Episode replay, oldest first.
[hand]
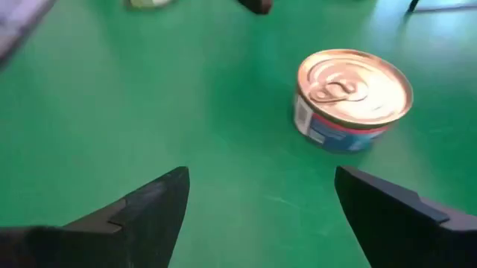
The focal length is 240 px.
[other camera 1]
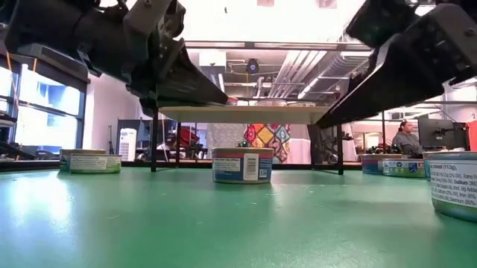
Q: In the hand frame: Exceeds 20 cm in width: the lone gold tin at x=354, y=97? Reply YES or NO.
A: NO
